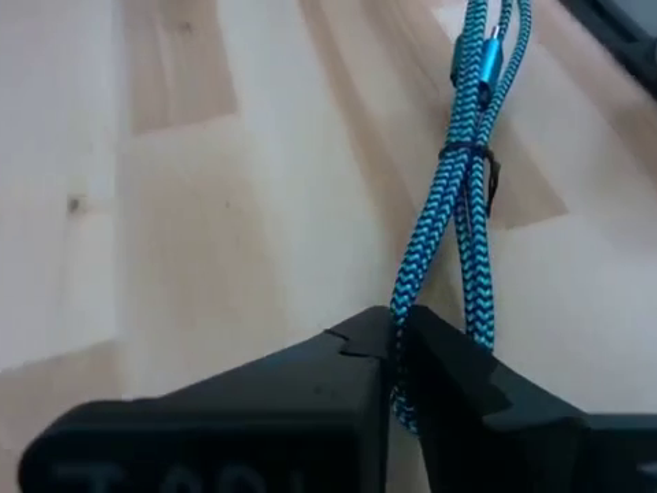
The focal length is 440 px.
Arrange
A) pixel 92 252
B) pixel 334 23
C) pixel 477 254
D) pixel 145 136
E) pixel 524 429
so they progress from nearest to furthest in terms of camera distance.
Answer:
pixel 524 429
pixel 477 254
pixel 92 252
pixel 145 136
pixel 334 23

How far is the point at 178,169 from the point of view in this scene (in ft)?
0.45

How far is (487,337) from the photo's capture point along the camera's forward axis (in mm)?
94

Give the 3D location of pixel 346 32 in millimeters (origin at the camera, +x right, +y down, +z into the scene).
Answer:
(7, -79, 165)

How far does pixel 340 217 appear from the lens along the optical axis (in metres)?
0.12

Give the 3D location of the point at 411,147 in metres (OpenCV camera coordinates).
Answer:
(0.025, -0.030, 0.134)

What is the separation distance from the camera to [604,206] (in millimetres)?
118

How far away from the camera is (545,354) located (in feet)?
0.33

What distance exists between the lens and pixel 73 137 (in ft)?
0.48

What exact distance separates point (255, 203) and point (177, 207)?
0.073 feet

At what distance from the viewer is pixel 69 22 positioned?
0.587 feet

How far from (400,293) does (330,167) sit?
50 mm

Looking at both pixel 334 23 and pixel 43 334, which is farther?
pixel 334 23

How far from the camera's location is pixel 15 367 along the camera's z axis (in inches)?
4.24

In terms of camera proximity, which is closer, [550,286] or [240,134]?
[550,286]

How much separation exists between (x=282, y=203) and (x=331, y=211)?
14 millimetres

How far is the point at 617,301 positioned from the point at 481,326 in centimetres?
3.9
